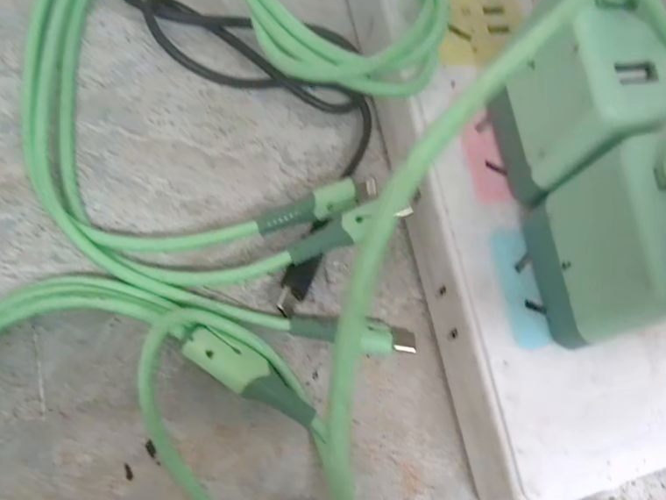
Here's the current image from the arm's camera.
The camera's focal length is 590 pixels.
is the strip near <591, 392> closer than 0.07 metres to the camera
No.
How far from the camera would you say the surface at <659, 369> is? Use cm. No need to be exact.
Around 17 centimetres.
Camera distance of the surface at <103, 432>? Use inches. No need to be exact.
Around 7 inches.
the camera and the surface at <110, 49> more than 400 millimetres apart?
No.
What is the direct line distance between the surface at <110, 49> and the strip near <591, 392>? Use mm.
Around 177 millimetres.
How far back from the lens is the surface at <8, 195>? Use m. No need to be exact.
Around 0.19 metres.
